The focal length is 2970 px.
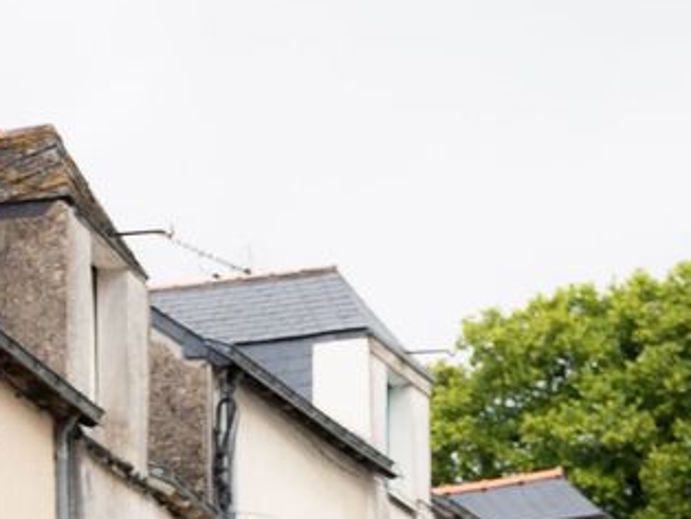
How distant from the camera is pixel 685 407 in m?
48.6

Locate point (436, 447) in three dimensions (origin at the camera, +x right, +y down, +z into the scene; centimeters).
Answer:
(151, 311, 4922)

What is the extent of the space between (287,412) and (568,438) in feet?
83.8

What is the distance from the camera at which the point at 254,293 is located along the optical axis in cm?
2616

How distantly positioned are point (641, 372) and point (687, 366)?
762 mm

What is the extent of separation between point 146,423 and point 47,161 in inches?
84.3

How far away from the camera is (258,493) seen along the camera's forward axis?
2242 centimetres

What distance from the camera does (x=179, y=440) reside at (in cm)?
2174

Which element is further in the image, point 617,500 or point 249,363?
point 617,500

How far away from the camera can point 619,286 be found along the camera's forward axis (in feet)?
164

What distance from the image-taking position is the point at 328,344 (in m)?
25.5

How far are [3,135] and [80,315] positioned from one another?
53.8 inches

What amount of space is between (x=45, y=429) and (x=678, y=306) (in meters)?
31.7

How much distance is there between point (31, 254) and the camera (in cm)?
1868

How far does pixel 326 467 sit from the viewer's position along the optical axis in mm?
24080

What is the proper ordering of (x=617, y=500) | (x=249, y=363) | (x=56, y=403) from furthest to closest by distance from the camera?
1. (x=617, y=500)
2. (x=249, y=363)
3. (x=56, y=403)

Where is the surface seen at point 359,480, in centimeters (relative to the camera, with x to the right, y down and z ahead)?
(12, 185, 2487)

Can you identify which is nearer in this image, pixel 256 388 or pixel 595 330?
pixel 256 388

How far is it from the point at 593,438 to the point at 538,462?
976mm

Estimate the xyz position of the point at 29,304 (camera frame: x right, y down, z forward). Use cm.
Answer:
(-199, 28, 1868)

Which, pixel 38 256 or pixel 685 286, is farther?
pixel 685 286

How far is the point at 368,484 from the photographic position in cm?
2510

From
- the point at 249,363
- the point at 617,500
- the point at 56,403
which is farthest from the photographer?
the point at 617,500
